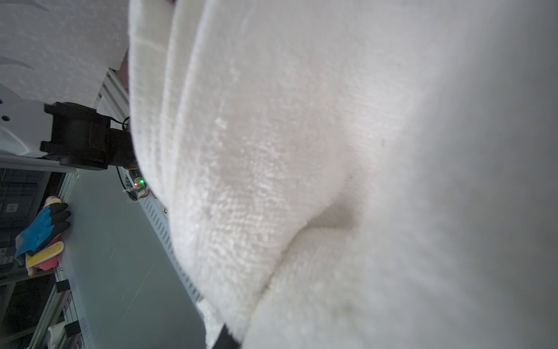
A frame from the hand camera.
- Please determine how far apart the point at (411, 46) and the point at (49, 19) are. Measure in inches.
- 26.9 in.
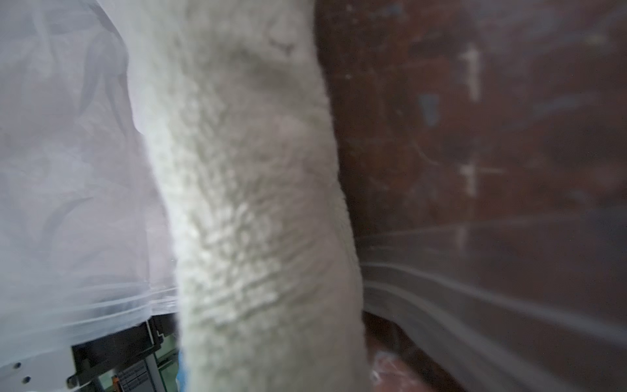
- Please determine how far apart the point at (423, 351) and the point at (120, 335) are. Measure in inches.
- 15.0 in.
